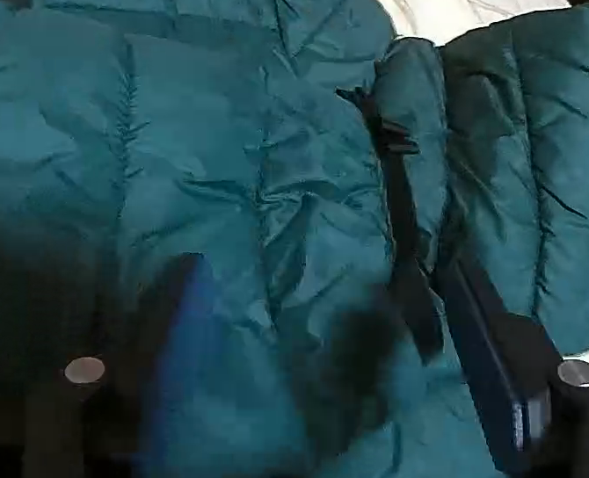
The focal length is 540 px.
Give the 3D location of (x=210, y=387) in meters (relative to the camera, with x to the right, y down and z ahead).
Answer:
(-0.024, 0.042, 0.148)

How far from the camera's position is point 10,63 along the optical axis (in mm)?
128

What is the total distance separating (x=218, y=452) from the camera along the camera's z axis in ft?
0.46

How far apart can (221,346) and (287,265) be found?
35 millimetres

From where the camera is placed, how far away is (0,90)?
123mm

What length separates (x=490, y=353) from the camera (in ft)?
0.29

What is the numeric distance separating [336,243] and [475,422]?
0.294ft

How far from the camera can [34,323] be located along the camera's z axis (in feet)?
0.39

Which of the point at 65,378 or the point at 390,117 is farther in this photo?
the point at 390,117

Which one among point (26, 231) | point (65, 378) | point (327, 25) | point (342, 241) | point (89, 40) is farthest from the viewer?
point (327, 25)

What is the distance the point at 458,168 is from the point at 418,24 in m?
0.18

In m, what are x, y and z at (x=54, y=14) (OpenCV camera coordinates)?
(-0.078, -0.068, 0.150)

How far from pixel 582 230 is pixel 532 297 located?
0.120ft

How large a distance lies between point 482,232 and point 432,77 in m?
0.08

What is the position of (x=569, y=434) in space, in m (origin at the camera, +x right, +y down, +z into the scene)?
(0.041, 0.032, 0.072)

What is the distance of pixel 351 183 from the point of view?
193mm

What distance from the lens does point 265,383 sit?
0.517ft

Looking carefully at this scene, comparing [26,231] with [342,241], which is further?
[342,241]

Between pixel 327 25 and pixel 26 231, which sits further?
pixel 327 25

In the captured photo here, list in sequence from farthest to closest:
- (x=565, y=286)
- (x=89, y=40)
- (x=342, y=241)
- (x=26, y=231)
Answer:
1. (x=565, y=286)
2. (x=342, y=241)
3. (x=89, y=40)
4. (x=26, y=231)

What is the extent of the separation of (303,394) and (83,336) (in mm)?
69

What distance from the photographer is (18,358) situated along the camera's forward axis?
11.4cm

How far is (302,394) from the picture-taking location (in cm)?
16.2
